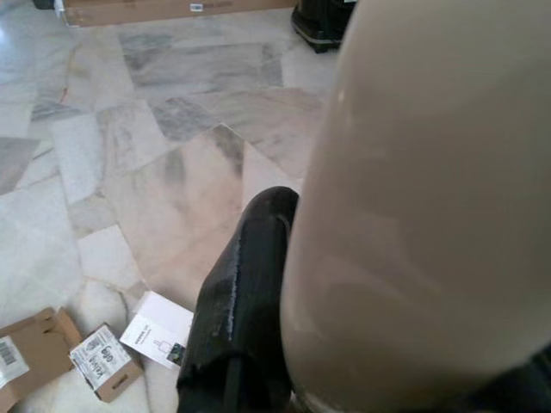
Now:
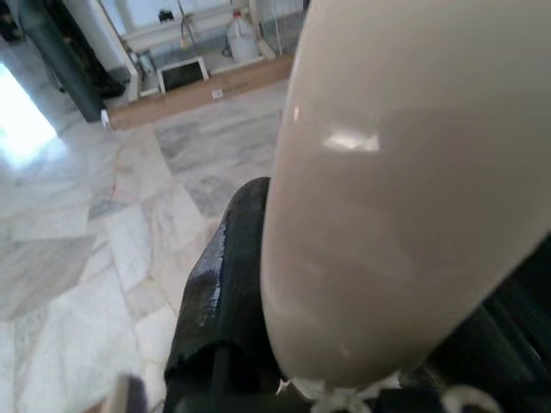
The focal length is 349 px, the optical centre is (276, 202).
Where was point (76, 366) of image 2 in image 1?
[6, 275]
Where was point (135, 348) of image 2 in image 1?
[77, 264]
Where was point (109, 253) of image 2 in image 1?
[54, 161]
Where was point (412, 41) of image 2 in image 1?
out of view
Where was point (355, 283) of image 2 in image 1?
out of view
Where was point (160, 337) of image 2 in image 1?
[105, 256]
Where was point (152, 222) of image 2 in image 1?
[108, 136]
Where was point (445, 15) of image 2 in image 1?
out of view
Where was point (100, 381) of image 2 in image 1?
[34, 293]
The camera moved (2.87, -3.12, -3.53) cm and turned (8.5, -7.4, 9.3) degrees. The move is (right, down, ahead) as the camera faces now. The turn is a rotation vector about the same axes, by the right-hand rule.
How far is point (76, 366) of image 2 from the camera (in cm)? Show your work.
Match in image 1: (6, 275)
Lens distortion: small
Without the rotation = (6, 275) rotated by (-8.5, 7.4, -9.3) degrees = (79, 361)
Disparity in y = 361 - 366 = -5 px, too small to triangulate
Depth ~ 84.0 cm
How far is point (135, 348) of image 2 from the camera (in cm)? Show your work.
Match in image 1: (77, 264)
Lens distortion: small
Without the rotation = (77, 264) rotated by (-8.5, 7.4, -9.3) degrees = (142, 341)
Disparity in x = 142 - 135 = 7 px, too small to triangulate
Depth ~ 84.3 cm
